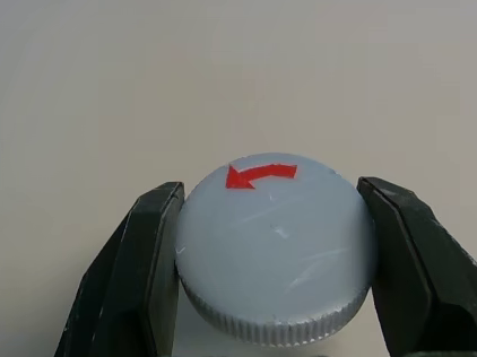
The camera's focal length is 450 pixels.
how wide the round grey cap is?
(A) 12 cm
(B) 7 cm
(C) 5 cm
-> C
From the camera, how far is the round grey cap?
(A) 7 cm
(B) 14 cm
(C) 10 cm
-> C
